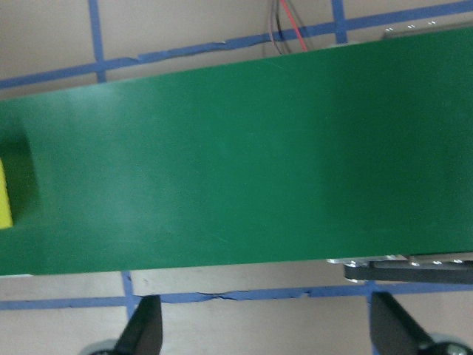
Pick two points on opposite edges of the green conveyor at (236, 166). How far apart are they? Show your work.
Real size ≈ 14.9 cm
Endpoints: (231, 65), (242, 262)
Size in pixels = √((242 − 231)² + (262 − 65)²) = 197 px
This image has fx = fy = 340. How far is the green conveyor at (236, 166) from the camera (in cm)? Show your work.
Distance from the camera = focal length × real size / size in pixels = 340 × 14.9 / 197 = 25.7 cm
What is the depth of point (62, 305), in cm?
37.1
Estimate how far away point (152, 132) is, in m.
0.27
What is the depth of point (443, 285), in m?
0.31
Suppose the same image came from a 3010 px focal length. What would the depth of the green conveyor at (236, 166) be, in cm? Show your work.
Distance from the camera = focal length × real size / size in pixels = 3010 × 14.9 / 197 = 227.7 cm
